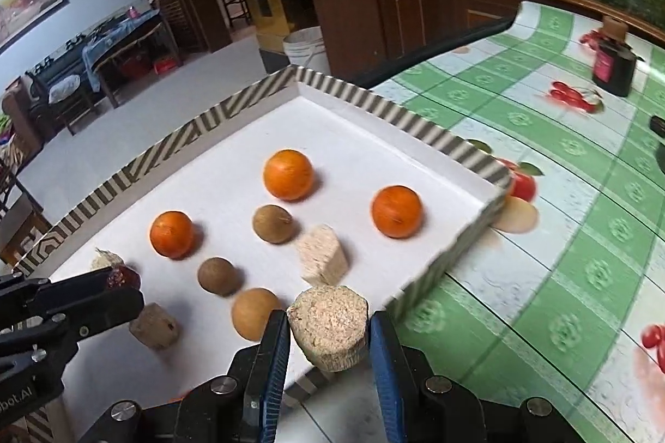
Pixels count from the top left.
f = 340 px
If I want to set a napkin beside the orange at (397, 209) on the side away from the small round brown fruit at (273, 224), which side of the orange at (397, 209) is that in the image, right or left?
=> Right.
If a line-scan sensor read this frame column by column starting from the right edge, which would it capture first, the small round brown fruit at (273, 224) or the orange at (397, 209)?
=> The orange.
Advising a photographer using on-camera flash on two matching objects: which risks being underexposed, the orange at (397, 209) or the beige chunk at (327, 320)?
=> The orange.
Moving straight at a fixed speed, which of the beige chunk or the small round brown fruit at (273, 224) would take the camera more seconds to touch?
=> The small round brown fruit.
